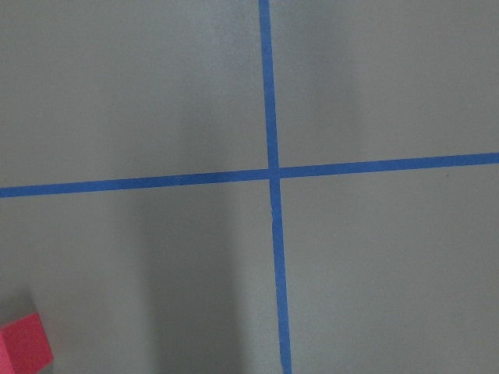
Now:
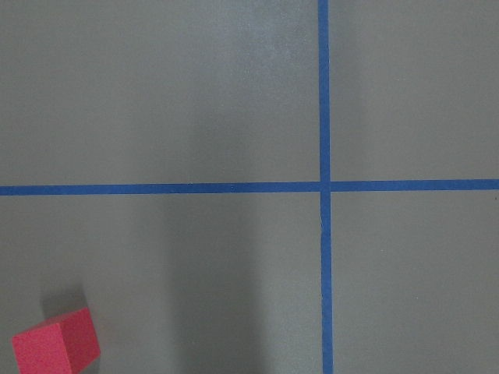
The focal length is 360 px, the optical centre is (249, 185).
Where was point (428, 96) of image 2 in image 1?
[374, 74]
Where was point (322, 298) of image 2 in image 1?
[277, 288]
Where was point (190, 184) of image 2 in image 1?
[135, 178]
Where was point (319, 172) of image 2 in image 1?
[267, 159]
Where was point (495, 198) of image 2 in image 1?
[447, 175]
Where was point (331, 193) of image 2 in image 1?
[280, 180]
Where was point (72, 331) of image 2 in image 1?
[17, 338]
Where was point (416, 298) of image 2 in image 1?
[373, 282]
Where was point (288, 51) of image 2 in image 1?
[228, 34]
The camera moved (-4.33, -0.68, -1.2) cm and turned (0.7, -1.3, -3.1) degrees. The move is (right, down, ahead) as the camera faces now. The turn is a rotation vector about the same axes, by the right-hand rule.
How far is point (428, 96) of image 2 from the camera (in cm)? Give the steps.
In image 1: (374, 74)
Lens distortion: small
With the camera's turn undone = (374, 74) rotated by (-0.7, 1.3, 3.1) degrees = (389, 85)
Shift in x = 389 - 428 = -39 px
Pixels from centre = 389 - 249 = 140 px
Depth = (focal length * move right - pixels from centre * move ahead) / shift = (360 * (-4.33) - 140 * (-1.2)) / (-39) = (-1558.8 - (-168)) / (-39) = -1390.8 / (-39) = 35.7 cm
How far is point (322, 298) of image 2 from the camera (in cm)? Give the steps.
In image 1: (277, 288)
Lens distortion: small
With the camera's turn undone = (277, 288) rotated by (-0.7, 1.3, 3.1) degrees = (280, 295)
Shift in x = 280 - 322 = -42 px
Pixels from centre = 280 - 249 = 31 px
Depth = (focal length * move right - pixels from centre * move ahead) / shift = (360 * (-4.33) - 31 * (-1.2)) / (-42) = (-1558.8 - (-37.2)) / (-42) = -1521.6 / (-42) = 36.2 cm
